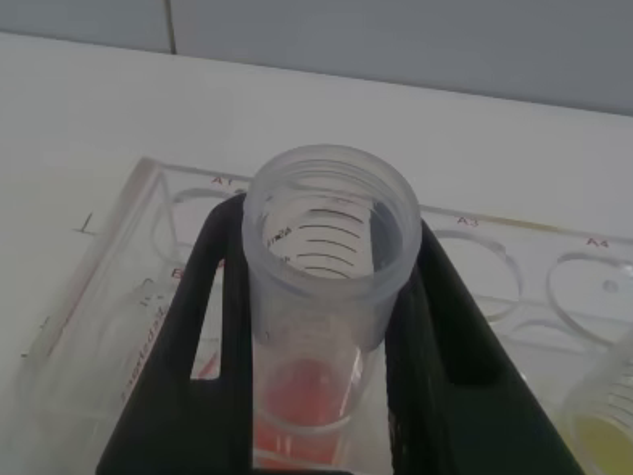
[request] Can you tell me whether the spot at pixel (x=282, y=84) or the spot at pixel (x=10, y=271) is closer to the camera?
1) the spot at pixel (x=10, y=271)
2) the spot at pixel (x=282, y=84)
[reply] 1) the spot at pixel (x=10, y=271)
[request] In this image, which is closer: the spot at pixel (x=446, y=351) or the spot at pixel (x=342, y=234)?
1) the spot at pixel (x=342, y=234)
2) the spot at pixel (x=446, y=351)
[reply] 2) the spot at pixel (x=446, y=351)
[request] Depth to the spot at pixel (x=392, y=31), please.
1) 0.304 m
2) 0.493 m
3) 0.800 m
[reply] 1) 0.304 m
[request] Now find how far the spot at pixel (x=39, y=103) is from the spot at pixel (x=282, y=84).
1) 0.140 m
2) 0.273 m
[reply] 1) 0.140 m
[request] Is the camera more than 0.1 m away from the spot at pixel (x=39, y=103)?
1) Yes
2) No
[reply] 1) Yes
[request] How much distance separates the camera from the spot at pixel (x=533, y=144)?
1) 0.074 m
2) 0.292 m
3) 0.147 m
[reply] 2) 0.292 m
